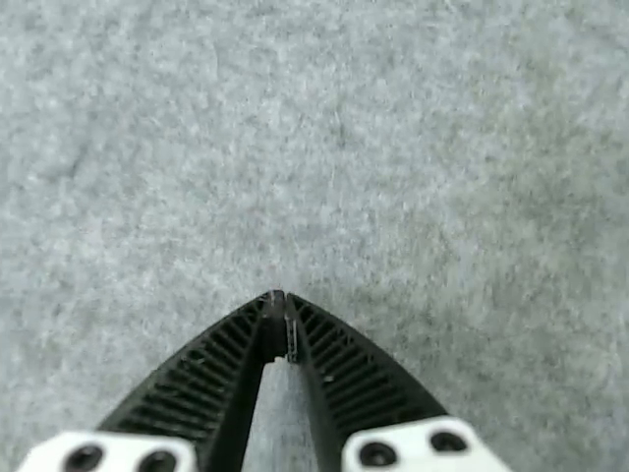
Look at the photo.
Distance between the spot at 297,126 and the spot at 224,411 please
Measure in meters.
0.10 meters
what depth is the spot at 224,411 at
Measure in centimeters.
8 centimeters
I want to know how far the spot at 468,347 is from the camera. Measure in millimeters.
136 millimeters
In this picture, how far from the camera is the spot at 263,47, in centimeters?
16 centimeters
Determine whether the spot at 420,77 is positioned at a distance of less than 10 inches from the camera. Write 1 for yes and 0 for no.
1
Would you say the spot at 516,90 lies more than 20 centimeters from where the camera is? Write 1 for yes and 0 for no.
0
